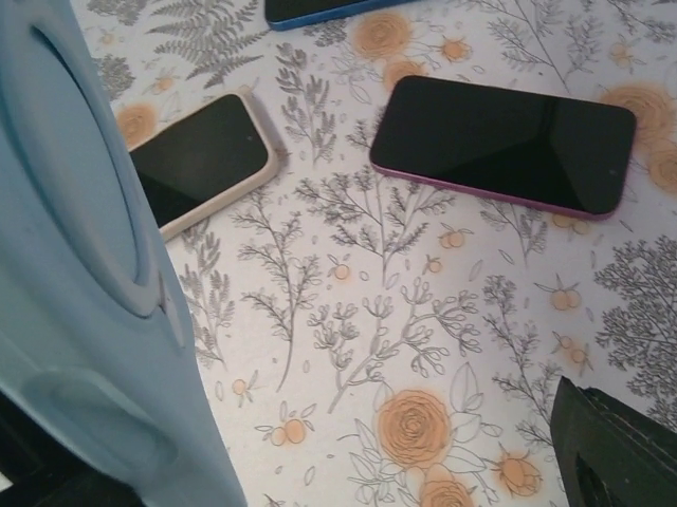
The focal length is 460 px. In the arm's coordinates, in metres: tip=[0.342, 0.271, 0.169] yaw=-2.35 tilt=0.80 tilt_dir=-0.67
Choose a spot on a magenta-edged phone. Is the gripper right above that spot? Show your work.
Magenta-edged phone: pixel (504, 142)
Spot straight below the gripper: (422, 421)
Error right in the image ≈ 0.056 m
Error up in the image ≈ 0.155 m
Image right, in the arm's axes = (cos(yaw), sin(yaw)) = (cos(-2.35), sin(-2.35)) = (-0.703, -0.711)
Image up, in the arm's axes = (-sin(yaw), cos(yaw)) = (0.711, -0.703)
Move = error right × image right + error up × image up = 0.056 × (-0.703, -0.711) + 0.155 × (0.711, -0.703) = (0.071, -0.149) m
Goal = tip + move = (0.342, 0.271) + (0.071, -0.149) = (0.413, 0.122) m
Length of the move = √(0.071² + (-0.149)²) = 0.165 m
Lined up (within 0.02 m)? 0.165 ≥ 0.02, so no
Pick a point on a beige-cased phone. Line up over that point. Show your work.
Beige-cased phone: pixel (203, 160)
Spot straight below the gripper: (422, 421)
Error right in the image ≈ -0.137 m
Error up in the image ≈ 0.164 m
Image right, in the arm's axes = (cos(yaw), sin(yaw)) = (cos(-2.35), sin(-2.35)) = (-0.703, -0.711)
Image up, in the arm's axes = (-sin(yaw), cos(yaw)) = (0.711, -0.703)
Move = error right × image right + error up × image up = -0.137 × (-0.703, -0.711) + 0.164 × (0.711, -0.703) = (0.213, -0.018) m
Goal = tip + move = (0.342, 0.271) + (0.213, -0.018) = (0.555, 0.253) m
Length of the move = √(0.213² + (-0.018)²) = 0.214 m
Lined up already (within 0.02 m)? 0.214 ≥ 0.02, so no
